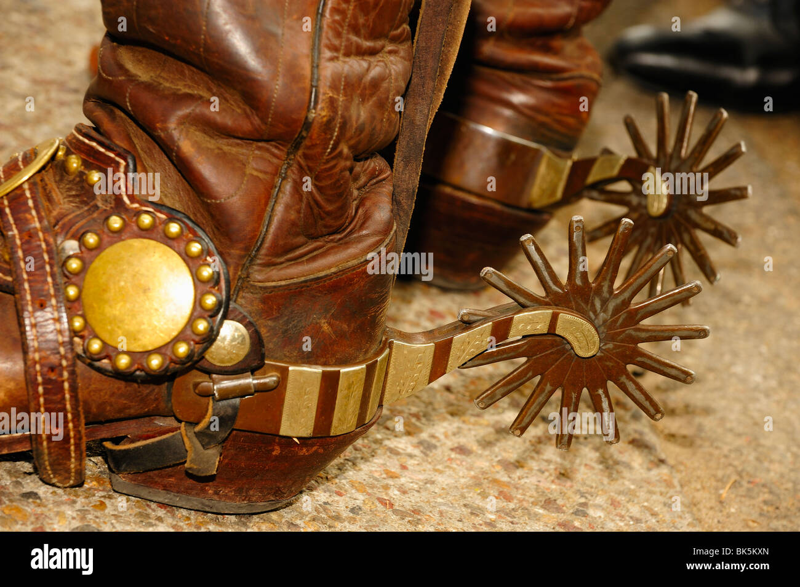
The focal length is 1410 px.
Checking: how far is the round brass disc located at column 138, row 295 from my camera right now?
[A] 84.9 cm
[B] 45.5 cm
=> [B] 45.5 cm
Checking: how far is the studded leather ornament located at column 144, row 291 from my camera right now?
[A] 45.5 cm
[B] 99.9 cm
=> [A] 45.5 cm
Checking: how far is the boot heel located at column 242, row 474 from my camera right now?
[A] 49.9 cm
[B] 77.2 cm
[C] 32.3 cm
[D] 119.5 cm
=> [A] 49.9 cm
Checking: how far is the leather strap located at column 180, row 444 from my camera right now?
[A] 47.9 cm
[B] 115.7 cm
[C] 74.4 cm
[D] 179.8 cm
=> [A] 47.9 cm
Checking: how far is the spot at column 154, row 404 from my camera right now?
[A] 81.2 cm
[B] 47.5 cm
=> [B] 47.5 cm
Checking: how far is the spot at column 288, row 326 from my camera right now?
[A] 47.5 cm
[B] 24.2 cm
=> [A] 47.5 cm
